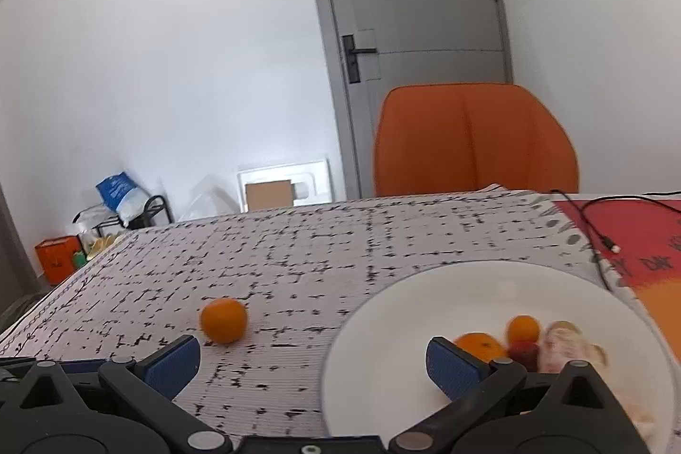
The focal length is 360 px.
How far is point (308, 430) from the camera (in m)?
0.186
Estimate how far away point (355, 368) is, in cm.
18.7
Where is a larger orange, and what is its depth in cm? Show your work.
Location: (223, 320)
Endpoints: (223, 297), (223, 345)
Apparent size = 345 - 297 = 48 px
Real size ≈ 3.7 cm
Depth = focal length × real size / apparent size = 360 × 3.7 / 48 = 27.8 cm
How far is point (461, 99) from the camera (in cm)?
68.3
